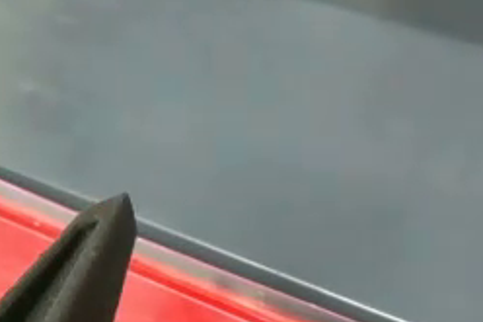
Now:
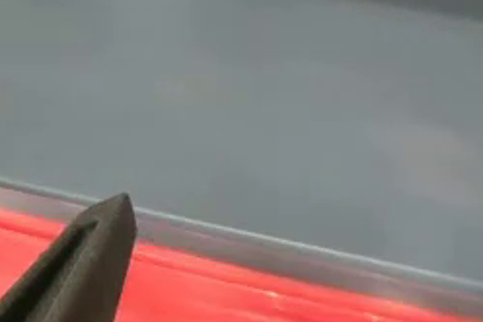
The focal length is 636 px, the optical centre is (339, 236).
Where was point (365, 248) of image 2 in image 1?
out of view
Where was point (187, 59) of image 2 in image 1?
[462, 151]
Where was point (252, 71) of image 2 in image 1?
out of view
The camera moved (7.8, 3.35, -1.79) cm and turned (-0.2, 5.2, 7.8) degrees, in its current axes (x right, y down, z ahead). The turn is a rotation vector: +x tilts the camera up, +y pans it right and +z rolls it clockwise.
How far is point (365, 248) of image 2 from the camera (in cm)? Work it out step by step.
Same point in image 1: out of view, so can't triangulate
Depth by eye ≈ 19.3 cm
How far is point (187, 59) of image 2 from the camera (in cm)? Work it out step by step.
Same point in image 1: (462, 151)
Lens distortion: small
Corrected for the turn = (462, 151) rotated by (0.2, -5.2, -7.8) degrees = (391, 138)
Disparity in x = 391 - 187 = 204 px
Pixels from centre = 391 - 339 = 52 px
Depth = (focal length × move right - pixels from centre × move ahead) / disparity = (636 × 7.8 - 52 × (-1.79)) / 204 = (4960.8 - (-93.08)) / 204 = 5053.88 / 204 = 24.8 cm
